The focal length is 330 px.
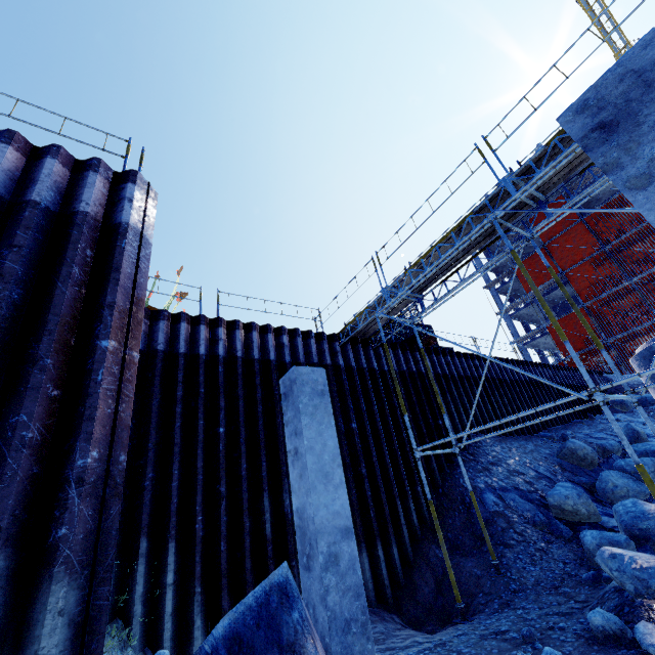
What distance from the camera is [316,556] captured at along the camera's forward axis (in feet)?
14.0

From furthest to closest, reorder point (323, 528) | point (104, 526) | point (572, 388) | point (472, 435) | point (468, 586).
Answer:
point (572, 388)
point (472, 435)
point (468, 586)
point (323, 528)
point (104, 526)

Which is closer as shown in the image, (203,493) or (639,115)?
(639,115)

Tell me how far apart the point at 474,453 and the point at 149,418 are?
10.6 m

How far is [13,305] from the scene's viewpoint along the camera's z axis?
11.9ft

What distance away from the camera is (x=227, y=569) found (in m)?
6.67

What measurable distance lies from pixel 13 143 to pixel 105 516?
5.09 meters

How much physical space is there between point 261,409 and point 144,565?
151 inches

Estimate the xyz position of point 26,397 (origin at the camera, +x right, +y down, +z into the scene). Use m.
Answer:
(-2.98, 0.69, 3.24)

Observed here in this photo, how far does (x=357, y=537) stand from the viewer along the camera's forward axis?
8398mm

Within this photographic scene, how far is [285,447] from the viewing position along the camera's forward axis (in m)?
8.67

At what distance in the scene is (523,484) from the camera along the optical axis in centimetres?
1031

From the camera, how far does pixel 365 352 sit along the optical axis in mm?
12109

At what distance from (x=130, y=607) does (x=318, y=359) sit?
7112mm

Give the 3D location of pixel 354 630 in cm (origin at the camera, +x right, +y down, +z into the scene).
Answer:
(33, 371, 400)

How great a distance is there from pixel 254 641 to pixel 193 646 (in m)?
5.53

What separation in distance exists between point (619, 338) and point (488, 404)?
24811 millimetres

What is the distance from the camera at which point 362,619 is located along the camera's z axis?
13.5 feet

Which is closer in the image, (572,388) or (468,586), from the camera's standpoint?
(468,586)

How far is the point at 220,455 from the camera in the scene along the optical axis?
301 inches

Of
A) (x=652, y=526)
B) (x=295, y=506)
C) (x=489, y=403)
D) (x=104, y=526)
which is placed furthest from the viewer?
(x=489, y=403)

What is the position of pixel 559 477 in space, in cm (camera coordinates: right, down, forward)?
(761, 492, 1075)
